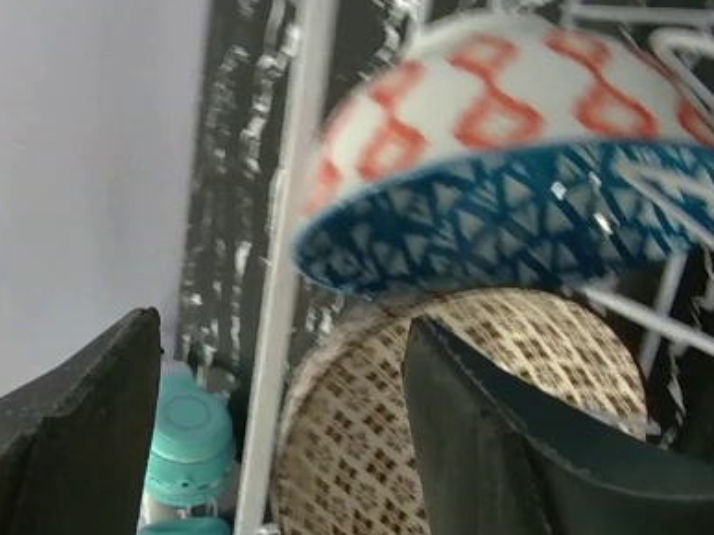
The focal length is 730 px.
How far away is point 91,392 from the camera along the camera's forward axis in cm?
9.7

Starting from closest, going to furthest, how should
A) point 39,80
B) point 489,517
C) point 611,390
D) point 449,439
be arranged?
point 489,517, point 449,439, point 611,390, point 39,80

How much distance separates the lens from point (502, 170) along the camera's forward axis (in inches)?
9.63

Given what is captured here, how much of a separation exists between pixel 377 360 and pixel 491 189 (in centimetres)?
7.0

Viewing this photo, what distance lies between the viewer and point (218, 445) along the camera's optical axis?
1.695 ft

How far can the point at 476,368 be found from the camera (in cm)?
11.3

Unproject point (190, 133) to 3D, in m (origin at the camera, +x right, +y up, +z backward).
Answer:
(-0.140, 0.113, -0.596)

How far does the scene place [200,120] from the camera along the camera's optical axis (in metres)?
0.577

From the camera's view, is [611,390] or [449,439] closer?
[449,439]

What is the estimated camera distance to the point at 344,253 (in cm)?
23.0

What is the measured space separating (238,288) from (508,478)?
1.526ft

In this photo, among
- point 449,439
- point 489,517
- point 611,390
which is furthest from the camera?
point 611,390

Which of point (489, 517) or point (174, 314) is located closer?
point (489, 517)

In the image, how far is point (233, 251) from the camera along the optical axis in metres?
0.541

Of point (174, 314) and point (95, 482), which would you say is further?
point (174, 314)

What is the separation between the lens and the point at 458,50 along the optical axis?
6.64 inches

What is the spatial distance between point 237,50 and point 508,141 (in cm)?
40.6

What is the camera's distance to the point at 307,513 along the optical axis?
22.9 cm

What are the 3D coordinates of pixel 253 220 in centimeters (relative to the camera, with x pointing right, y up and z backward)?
(-7.4, 3.4, -51.0)

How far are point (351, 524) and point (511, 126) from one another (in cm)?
15.0

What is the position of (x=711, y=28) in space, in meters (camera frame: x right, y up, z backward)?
(0.112, 0.076, -0.237)

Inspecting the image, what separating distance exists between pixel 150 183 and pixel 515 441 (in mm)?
568

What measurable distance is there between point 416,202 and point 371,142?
0.274 feet
